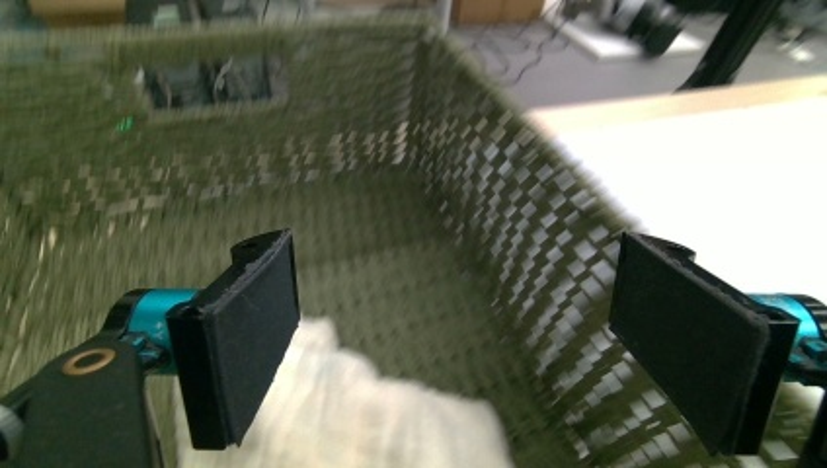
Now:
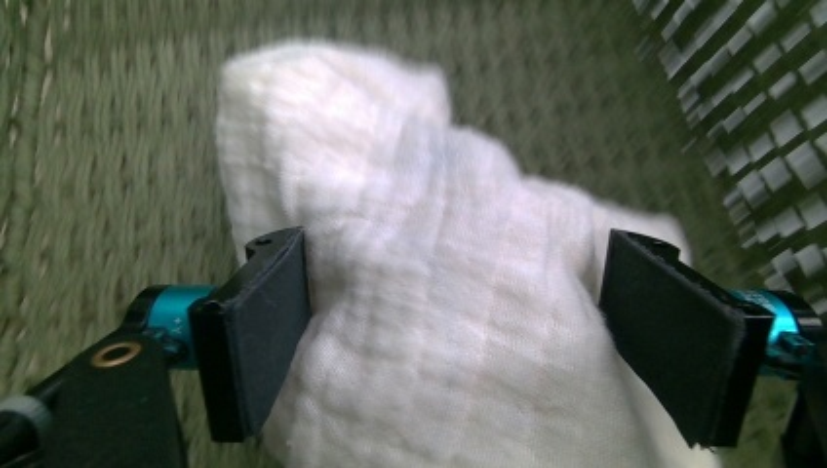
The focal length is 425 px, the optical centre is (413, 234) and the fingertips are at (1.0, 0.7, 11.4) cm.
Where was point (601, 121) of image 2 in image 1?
[441, 331]
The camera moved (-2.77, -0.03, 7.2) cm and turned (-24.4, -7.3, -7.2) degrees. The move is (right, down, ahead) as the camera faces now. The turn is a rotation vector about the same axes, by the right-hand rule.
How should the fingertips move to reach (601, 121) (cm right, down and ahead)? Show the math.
Same point in image 1: (441, 331)
Lens distortion: small
Corrected for the turn = (441, 331) rotated by (24.4, 7.3, 7.2) degrees = (495, 154)
Disparity in x = 495 - 601 = -106 px
Pixels from centre = 495 - 413 = 82 px
Depth = (focal length * move right - pixels from centre * move ahead) / disparity = (425 * (-2.77) - 82 * 7.2) / (-106) = (-1177.25 - 590.4) / (-106) = -1767.65 / (-106) = 16.7 cm
Right of the camera = (x - centre x) * depth / focal length = (601 - 413) * 16.7 / 425 = 7.4 cm
Down from the camera = (y - centre y) * depth / focal length = (121 - 234) * 16.7 / 425 = -4.4 cm
Offset = (right, down, depth) - fingertips = (7.4, -4.4, 16.7) - (1.0, 0.7, 11.4) = (6.4, -5.1, 5.3) cm
If I closed now, would that point be between the fingertips? no
